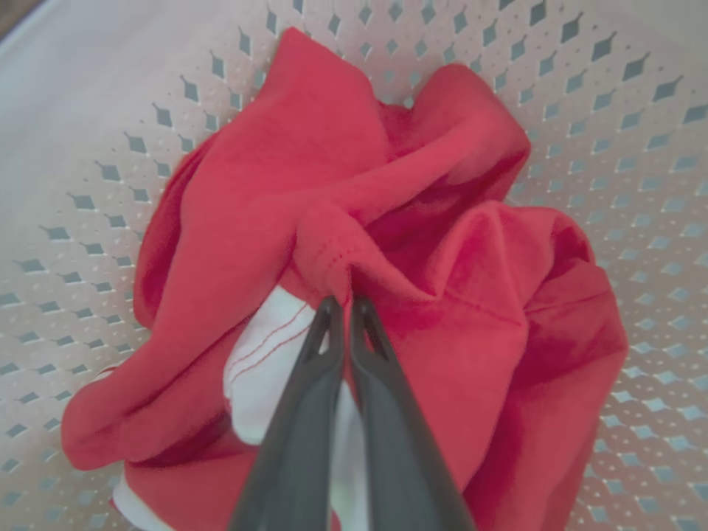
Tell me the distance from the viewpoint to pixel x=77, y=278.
14.1 cm.

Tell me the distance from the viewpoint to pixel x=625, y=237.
14.5 cm.

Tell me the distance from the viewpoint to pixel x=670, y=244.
13.0 cm.

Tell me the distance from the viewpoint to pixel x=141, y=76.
11.5 cm.

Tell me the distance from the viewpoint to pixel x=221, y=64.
13.3 cm.

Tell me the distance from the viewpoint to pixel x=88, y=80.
10.3 cm.

